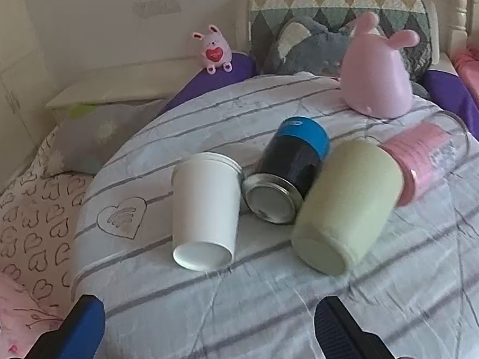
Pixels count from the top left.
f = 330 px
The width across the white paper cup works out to 0.058 m.
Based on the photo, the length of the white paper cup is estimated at 0.110 m.
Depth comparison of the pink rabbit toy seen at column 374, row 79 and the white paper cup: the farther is the pink rabbit toy.
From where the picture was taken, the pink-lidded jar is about 0.262 m away.
